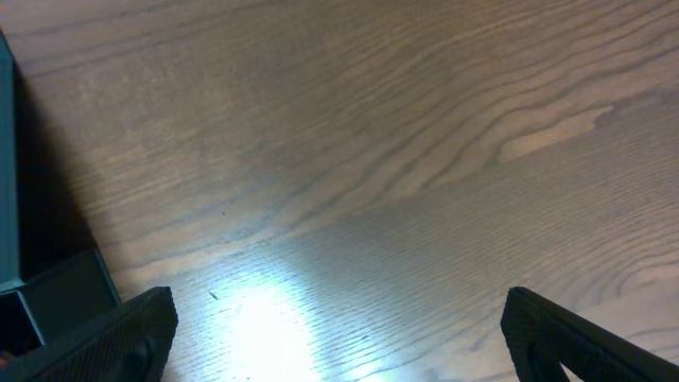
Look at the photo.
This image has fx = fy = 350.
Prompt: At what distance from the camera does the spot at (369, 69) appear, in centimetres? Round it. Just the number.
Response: 30

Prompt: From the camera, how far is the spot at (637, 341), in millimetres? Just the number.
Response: 368

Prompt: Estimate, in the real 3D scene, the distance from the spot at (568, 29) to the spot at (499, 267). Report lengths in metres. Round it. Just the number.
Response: 0.23

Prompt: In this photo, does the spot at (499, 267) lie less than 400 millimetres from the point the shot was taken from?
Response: yes

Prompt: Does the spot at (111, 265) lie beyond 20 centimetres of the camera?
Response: yes

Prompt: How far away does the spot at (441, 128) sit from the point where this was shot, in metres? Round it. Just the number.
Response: 0.31

